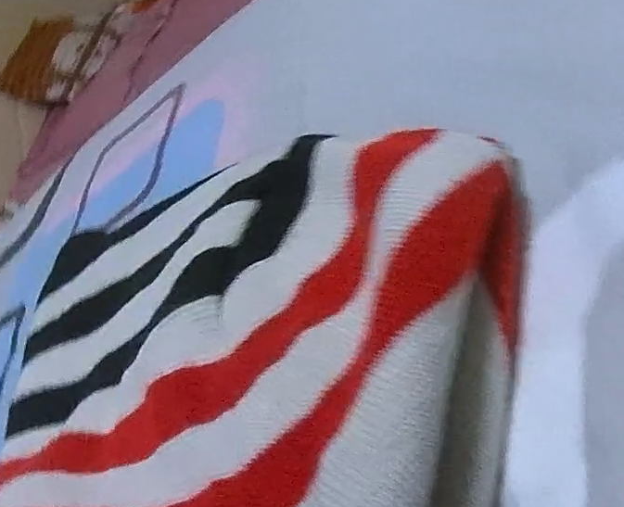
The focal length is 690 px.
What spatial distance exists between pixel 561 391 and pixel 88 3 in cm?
266.2

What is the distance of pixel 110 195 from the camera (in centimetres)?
47.3

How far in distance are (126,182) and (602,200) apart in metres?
0.350

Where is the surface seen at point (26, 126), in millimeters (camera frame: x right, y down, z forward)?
(-850, -411, 1944)

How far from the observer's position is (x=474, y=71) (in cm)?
25.7

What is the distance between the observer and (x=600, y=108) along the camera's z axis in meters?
0.203

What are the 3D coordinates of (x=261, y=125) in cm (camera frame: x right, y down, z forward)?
(-2.6, -6.7, 35.7)

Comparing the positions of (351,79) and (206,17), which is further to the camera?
(206,17)

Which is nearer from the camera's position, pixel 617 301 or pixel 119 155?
pixel 617 301

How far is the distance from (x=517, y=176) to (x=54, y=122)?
193.9cm

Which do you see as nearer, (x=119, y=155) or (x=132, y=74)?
(x=119, y=155)

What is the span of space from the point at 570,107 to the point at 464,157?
0.184 feet

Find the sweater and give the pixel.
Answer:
[261,346]

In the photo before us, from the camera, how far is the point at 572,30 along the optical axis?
9.13 inches

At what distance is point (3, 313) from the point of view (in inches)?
20.74

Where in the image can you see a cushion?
(76, 49)

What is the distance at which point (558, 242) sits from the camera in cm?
18.7

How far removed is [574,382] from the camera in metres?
0.160

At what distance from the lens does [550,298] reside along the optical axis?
0.585ft
